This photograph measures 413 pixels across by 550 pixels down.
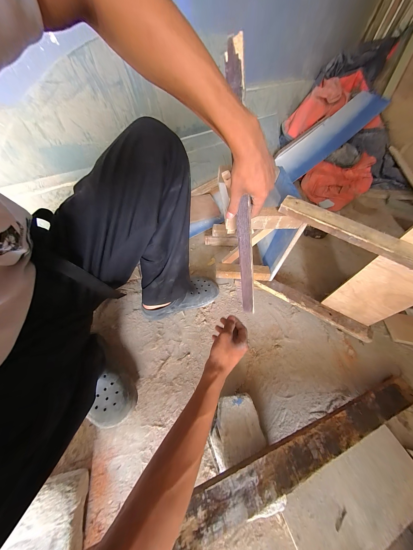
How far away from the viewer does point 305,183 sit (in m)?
1.192

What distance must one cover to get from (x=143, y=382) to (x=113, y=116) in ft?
3.299

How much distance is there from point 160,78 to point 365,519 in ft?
2.906

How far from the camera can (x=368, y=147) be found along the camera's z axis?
4.288ft

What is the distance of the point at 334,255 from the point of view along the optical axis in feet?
2.755

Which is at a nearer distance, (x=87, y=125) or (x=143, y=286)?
(x=143, y=286)

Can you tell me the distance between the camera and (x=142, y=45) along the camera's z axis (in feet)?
0.655

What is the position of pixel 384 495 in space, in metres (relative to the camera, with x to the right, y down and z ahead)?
(0.402, 0.500, 0.400)

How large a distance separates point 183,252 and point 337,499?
68.1 centimetres

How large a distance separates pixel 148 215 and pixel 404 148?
1.989 m

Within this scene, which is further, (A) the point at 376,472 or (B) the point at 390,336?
(B) the point at 390,336

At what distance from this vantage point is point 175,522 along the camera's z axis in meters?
0.198

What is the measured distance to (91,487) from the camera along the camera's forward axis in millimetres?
406

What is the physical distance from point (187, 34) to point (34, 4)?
13.7 centimetres

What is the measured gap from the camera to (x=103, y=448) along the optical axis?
0.441 metres

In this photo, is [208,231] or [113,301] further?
[208,231]

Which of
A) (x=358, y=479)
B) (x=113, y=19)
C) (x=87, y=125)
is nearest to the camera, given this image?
(x=113, y=19)

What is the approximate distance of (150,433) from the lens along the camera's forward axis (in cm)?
46.1

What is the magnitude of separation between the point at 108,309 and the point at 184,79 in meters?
0.641

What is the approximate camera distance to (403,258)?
36.6 cm

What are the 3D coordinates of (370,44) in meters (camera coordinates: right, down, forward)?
(1.224, -1.726, 1.321)

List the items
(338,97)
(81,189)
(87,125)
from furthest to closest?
(338,97) > (87,125) > (81,189)

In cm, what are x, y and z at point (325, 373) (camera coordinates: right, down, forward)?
(37.4, 30.9, 55.6)
